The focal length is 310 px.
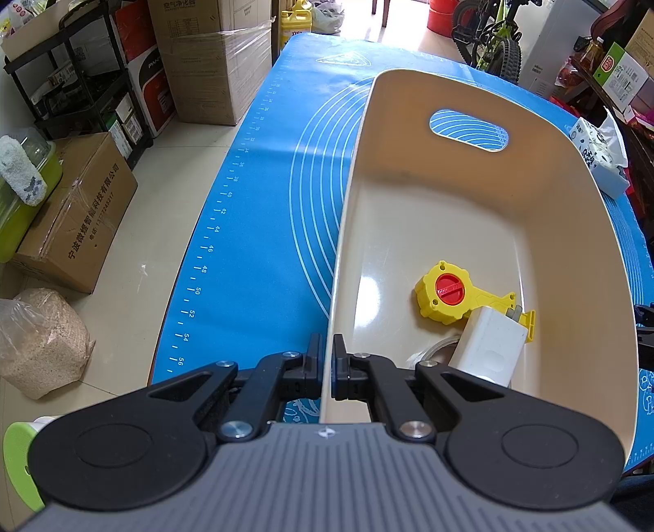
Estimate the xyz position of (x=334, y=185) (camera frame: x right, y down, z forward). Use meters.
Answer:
(0.007, -0.078, 0.288)

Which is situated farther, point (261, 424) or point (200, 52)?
point (200, 52)

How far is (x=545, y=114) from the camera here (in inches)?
16.67

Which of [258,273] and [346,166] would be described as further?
[346,166]

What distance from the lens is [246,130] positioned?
31.4cm

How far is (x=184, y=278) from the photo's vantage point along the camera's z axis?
23.5 centimetres

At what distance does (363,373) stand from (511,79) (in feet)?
2.434

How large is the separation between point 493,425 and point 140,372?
2.488 ft

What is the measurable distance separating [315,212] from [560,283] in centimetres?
23.4

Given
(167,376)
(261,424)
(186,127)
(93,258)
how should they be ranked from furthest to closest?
(186,127) → (93,258) → (167,376) → (261,424)

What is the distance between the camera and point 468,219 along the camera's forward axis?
284 mm

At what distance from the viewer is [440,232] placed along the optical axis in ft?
0.902

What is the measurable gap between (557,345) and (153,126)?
1.189 meters

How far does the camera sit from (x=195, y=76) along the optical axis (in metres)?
0.768

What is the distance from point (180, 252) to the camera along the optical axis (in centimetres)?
73.4

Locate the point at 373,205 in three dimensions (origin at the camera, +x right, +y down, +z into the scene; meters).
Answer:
(0.043, -0.058, 0.279)

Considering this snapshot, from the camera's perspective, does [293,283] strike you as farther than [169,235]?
No

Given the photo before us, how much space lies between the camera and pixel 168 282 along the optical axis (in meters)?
0.697

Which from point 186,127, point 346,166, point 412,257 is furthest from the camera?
point 186,127

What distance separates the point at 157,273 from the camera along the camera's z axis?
703mm

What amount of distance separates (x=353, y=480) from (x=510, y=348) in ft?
0.613

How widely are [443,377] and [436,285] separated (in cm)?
15.1

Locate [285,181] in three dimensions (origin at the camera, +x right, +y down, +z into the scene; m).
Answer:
(-0.040, -0.082, 0.285)
